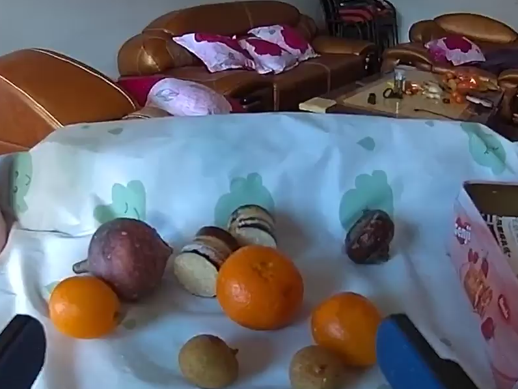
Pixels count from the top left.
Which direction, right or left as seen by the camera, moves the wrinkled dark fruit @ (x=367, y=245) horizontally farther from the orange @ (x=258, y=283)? Right.
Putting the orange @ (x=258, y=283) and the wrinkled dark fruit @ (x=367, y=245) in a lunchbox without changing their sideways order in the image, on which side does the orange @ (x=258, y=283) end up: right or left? Left.
